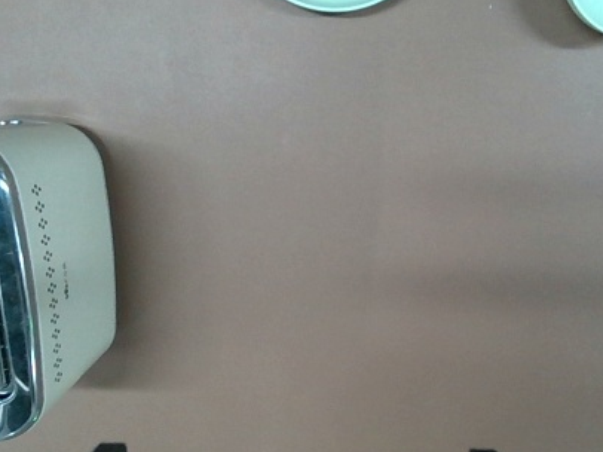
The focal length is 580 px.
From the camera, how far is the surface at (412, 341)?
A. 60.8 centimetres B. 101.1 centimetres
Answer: A
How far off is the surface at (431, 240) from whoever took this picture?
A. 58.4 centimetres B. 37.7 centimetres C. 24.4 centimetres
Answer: A
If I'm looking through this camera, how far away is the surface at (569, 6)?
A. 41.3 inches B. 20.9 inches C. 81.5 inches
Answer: B
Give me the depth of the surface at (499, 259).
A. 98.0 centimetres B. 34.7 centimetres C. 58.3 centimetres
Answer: C
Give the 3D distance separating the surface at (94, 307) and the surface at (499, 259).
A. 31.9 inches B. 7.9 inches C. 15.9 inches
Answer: C
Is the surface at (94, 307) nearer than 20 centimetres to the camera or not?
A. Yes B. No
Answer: B
